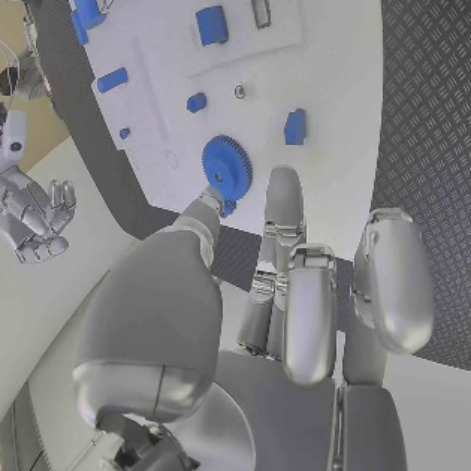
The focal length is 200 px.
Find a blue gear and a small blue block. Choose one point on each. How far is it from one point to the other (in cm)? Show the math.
Blue gear: pixel (226, 165), depth ≈ 19.6 cm
Small blue block: pixel (117, 78), depth ≈ 19.1 cm
Difference in the image plane ≈ 15.9 cm
Depth difference = 19.6 − 19.1 = 0.5 cm
Total distance = √(difference in the image plane² + depth difference²) = √(15.9² + 0.5²) = 15.9 cm
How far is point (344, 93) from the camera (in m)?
0.11
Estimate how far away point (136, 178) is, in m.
0.38
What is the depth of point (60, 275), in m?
1.04
